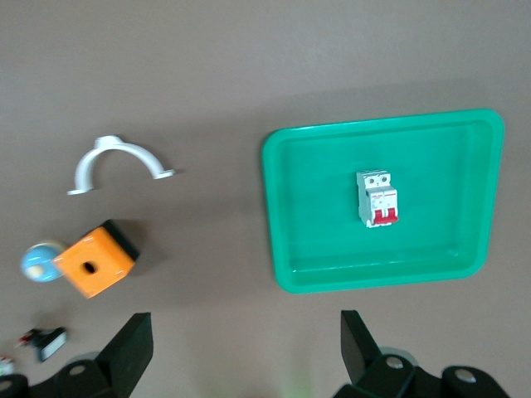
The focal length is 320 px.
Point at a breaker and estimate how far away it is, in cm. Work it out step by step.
Position in the image: (377, 198)
Edges: (375, 170), (379, 225)
Apparent size = √((379 - 375)² + (225 - 170)²) = 55 px
Actual size ≈ 7.8 cm
Distance = focal length × actual size / apparent size = 320 × 7.8 / 55 = 45.4 cm
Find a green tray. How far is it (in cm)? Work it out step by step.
Position in the image: (282, 249)
Edges: (267, 214), (496, 191)
Apparent size = √((496 - 267)² + (214 - 191)²) = 230 px
Actual size ≈ 33.6 cm
Distance = focal length × actual size / apparent size = 320 × 33.6 / 230 = 46.7 cm
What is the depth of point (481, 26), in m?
0.417
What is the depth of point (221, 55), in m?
0.425
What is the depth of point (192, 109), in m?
0.447
